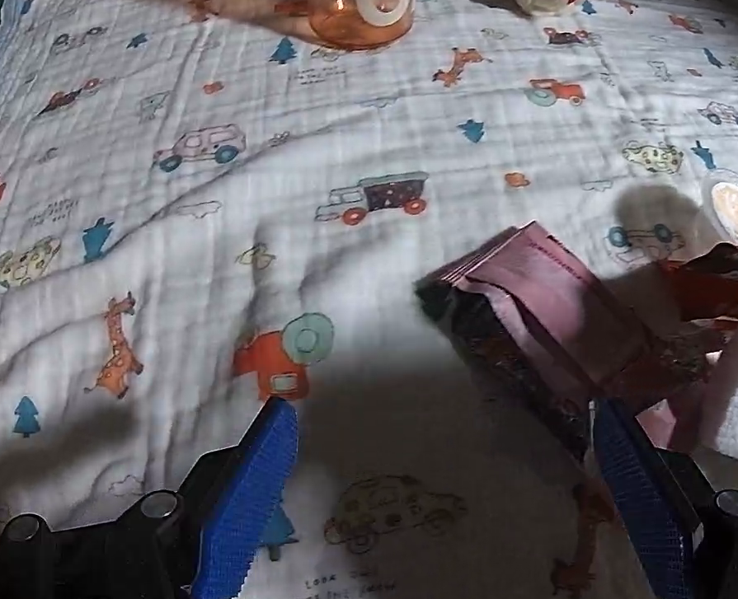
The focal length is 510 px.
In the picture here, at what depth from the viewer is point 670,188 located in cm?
25.8

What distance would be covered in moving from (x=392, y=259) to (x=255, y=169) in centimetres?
8.7

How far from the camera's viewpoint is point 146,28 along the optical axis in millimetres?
323

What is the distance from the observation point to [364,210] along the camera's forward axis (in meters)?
0.24

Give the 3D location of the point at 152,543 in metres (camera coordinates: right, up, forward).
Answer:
(-0.036, -0.039, 0.070)

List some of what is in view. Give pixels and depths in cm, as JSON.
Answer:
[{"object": "lid", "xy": [732, 208], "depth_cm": 22.1}, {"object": "pink wrapper", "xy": [551, 307], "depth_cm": 19.2}]

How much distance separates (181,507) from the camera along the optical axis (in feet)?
0.26

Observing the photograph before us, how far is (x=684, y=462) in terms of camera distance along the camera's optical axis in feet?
0.27

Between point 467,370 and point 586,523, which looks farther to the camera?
point 467,370

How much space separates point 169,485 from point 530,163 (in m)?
0.24

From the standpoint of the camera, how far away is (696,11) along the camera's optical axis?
39.8 cm

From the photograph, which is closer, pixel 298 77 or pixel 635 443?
pixel 635 443

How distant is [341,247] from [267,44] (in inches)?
7.05

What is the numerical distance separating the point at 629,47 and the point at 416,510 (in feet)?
1.24

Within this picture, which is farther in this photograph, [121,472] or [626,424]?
[121,472]

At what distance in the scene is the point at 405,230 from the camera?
0.772 ft

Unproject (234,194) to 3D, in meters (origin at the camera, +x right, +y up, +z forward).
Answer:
(-0.067, 0.051, 0.240)

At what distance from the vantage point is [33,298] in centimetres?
21.1
